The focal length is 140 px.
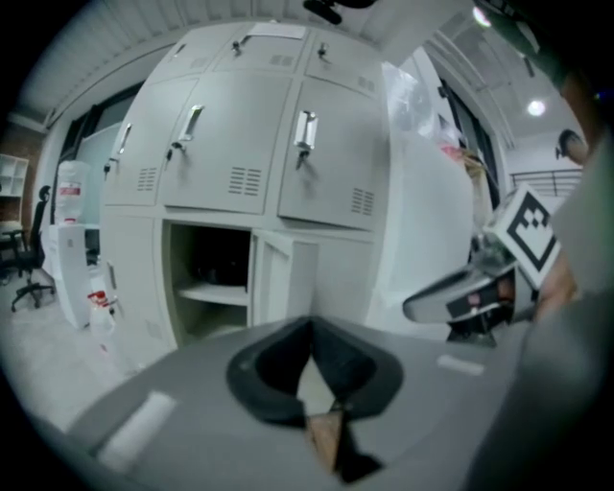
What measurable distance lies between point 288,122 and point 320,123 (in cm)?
8.3

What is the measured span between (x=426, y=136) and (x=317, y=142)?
0.388 metres

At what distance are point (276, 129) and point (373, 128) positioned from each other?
0.281m

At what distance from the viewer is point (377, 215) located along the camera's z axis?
0.371 meters

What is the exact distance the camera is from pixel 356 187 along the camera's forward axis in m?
0.346

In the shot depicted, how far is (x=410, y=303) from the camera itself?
0.143m

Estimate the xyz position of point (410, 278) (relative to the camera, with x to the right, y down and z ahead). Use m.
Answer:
(0.302, 0.098, 0.376)

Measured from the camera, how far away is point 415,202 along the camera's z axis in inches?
13.66

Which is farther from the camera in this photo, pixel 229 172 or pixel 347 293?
pixel 347 293

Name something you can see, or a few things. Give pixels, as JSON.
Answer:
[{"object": "door", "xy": [271, 283]}]

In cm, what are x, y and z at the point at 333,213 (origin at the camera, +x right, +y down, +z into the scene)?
(5.8, -7.9, 34.0)

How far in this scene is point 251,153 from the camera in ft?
0.944

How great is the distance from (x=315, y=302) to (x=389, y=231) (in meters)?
0.281

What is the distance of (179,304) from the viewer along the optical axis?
0.346 m

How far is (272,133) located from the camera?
29.1cm

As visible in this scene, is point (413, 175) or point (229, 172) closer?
point (229, 172)

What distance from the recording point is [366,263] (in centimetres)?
38.4
